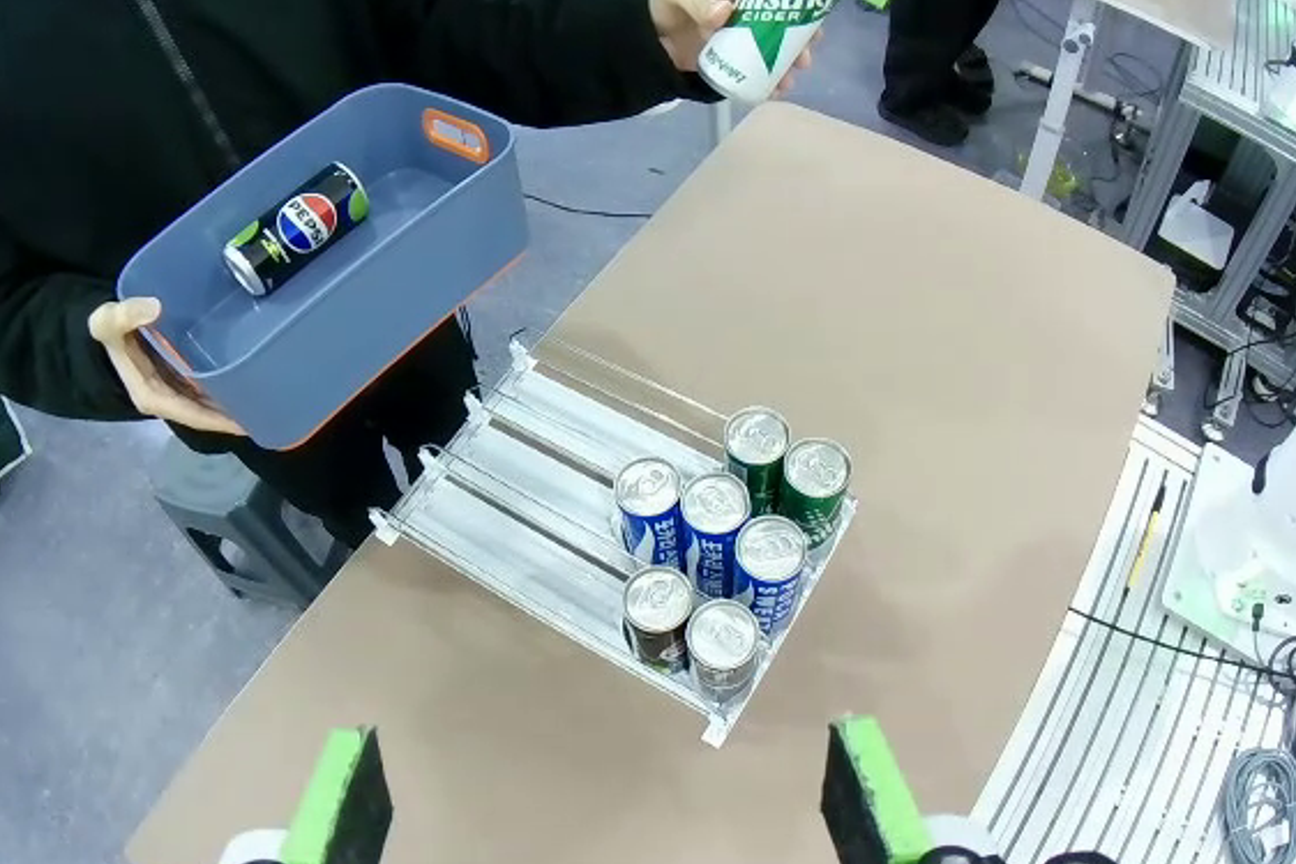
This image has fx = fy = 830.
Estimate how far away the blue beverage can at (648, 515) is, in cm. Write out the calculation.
Actual span ≈ 4.7 cm
Edges: (620, 519), (682, 512)
Apparent span = sqrt((682 - 620)^2 + (519 - 512)^2) = 62 px
Distance from the camera = focal length * actual span / apparent span = 830 * 4.7 / 62 = 62.9 cm
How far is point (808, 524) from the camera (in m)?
0.64
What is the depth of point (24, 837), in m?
1.50
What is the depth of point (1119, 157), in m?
2.14
